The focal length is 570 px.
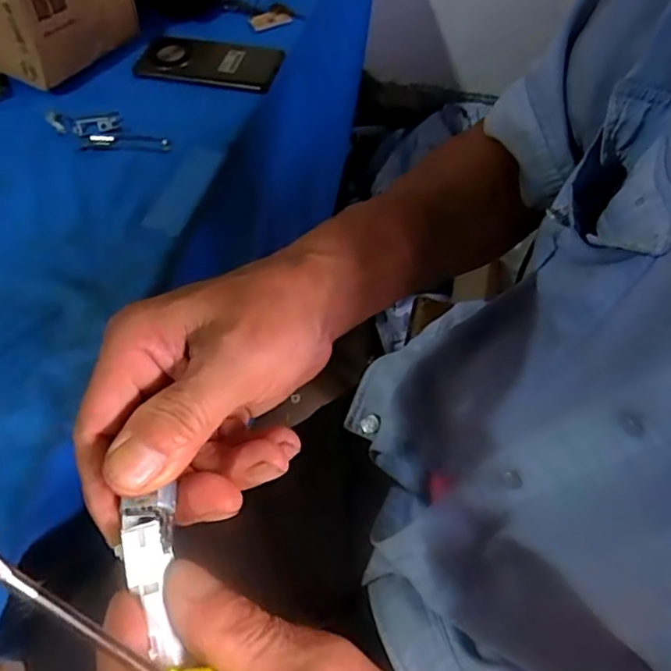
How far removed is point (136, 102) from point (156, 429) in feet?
1.729

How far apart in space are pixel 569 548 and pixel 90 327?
387 mm

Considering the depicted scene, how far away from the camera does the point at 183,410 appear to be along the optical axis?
21.3cm

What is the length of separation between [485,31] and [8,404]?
978mm

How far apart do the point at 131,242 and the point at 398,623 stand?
1.269 feet

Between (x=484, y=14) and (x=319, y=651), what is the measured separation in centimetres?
107.5

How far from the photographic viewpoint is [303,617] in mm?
434

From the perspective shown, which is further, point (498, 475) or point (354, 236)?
point (498, 475)

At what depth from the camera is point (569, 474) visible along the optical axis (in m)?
0.322

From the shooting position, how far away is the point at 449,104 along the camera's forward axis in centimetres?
115.3

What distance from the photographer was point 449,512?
36.6 cm

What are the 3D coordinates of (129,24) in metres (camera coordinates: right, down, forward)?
(-0.241, -0.365, 0.674)

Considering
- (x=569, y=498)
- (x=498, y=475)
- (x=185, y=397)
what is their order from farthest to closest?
(x=498, y=475), (x=569, y=498), (x=185, y=397)

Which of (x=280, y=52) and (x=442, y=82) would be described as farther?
(x=442, y=82)

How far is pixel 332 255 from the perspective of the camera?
268 millimetres

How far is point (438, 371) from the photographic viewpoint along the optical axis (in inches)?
16.81

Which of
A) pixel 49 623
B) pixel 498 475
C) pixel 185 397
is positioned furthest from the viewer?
pixel 49 623

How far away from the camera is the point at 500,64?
1.068 m

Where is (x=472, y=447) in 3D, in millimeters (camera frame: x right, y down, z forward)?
(95, 78, 398)

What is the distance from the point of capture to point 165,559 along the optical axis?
206 millimetres

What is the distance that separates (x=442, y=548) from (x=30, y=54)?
61.6 centimetres

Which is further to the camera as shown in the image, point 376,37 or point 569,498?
point 376,37

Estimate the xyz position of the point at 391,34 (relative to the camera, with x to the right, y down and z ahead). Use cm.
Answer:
(10.7, -57.9, 110.5)
